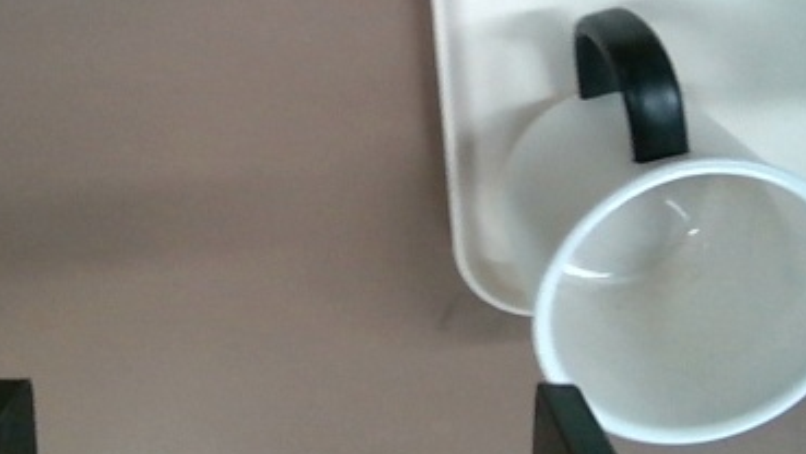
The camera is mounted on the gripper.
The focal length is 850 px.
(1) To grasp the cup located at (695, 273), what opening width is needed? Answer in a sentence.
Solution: To grasp the cup located at (695, 273), the gripper must open about 11.9 centimeters.
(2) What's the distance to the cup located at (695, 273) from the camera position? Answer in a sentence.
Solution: The depth of the cup located at (695, 273) is 32.1 centimeters.
